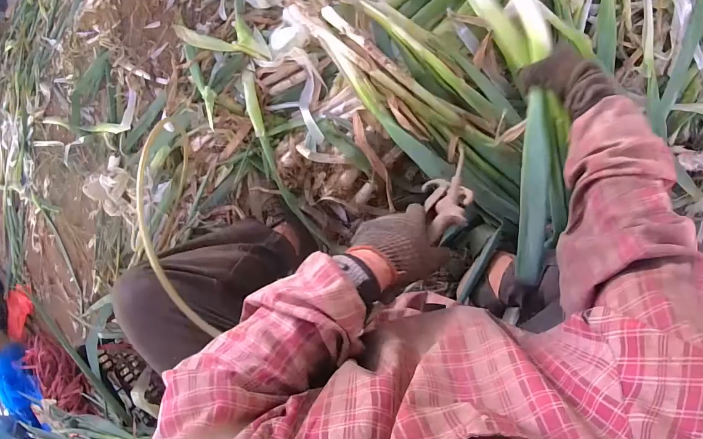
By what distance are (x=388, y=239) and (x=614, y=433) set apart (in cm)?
29.7

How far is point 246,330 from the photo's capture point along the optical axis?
342 mm

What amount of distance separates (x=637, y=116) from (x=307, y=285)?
377mm

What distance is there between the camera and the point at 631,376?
0.625ft

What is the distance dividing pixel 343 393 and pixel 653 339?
22.3 centimetres

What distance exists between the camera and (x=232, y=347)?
33.0 centimetres

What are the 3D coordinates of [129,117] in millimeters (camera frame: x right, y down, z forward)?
(-614, -246, 869)

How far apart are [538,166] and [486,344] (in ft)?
0.912

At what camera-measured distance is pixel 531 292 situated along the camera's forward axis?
1.670 ft

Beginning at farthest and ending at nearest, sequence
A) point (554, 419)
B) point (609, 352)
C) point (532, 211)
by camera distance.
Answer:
point (532, 211) → point (609, 352) → point (554, 419)

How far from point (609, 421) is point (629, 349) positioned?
5.5 cm

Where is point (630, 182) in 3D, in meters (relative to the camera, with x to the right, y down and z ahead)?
(0.251, -0.028, 0.275)

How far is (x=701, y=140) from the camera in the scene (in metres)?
0.537

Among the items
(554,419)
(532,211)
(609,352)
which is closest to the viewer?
(554,419)

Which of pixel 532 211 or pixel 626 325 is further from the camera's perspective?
pixel 532 211

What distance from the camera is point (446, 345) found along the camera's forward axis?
0.989 feet

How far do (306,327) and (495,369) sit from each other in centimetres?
17.0

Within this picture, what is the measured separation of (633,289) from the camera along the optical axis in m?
0.228

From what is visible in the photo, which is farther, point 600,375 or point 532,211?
point 532,211

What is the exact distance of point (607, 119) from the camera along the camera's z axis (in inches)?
11.97

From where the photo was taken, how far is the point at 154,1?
0.843 metres

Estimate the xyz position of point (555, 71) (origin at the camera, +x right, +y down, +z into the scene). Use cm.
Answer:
(23.9, -17.3, 37.5)
